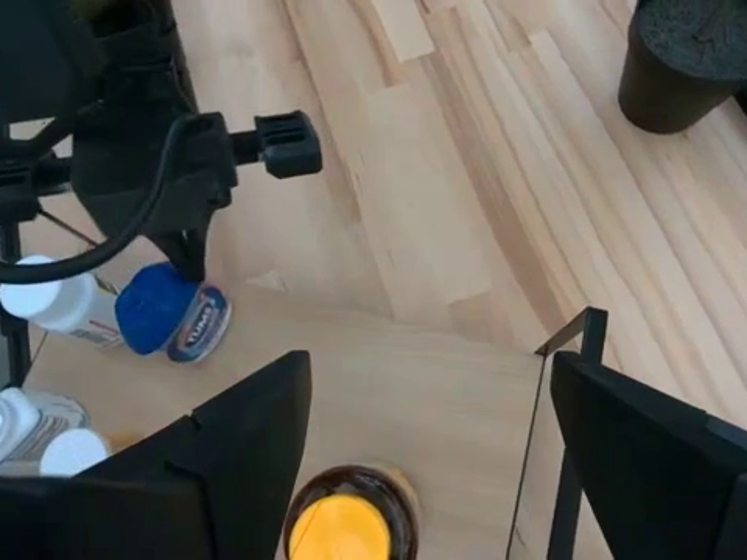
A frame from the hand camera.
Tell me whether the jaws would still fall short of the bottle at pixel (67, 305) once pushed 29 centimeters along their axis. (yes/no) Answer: No.
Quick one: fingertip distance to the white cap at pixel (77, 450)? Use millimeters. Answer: 312 millimeters.
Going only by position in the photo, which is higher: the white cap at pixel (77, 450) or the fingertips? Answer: The fingertips.
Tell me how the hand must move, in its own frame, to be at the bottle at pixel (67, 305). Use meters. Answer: Left: 0.233 meters, down: 0.079 meters, forward: 0.222 meters.
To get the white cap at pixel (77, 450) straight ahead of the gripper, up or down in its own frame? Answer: Down.
